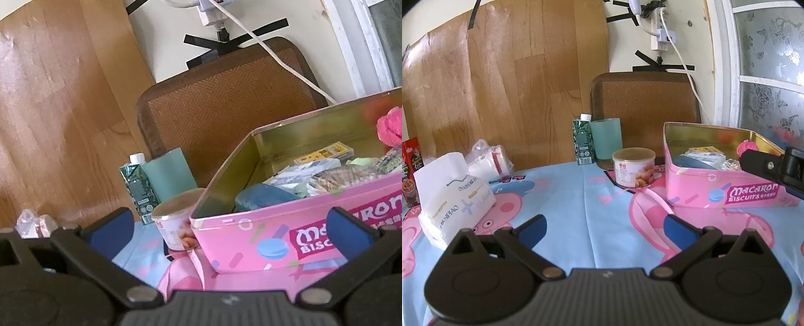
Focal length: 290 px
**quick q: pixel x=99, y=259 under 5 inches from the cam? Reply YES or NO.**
YES.

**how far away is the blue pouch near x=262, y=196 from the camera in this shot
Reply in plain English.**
I'd say 13.7 inches.

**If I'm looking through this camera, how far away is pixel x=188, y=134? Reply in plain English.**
Approximately 22.9 inches.

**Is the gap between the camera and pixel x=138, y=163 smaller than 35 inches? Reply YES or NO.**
YES.

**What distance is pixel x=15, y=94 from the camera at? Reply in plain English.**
About 22.3 inches from the camera.

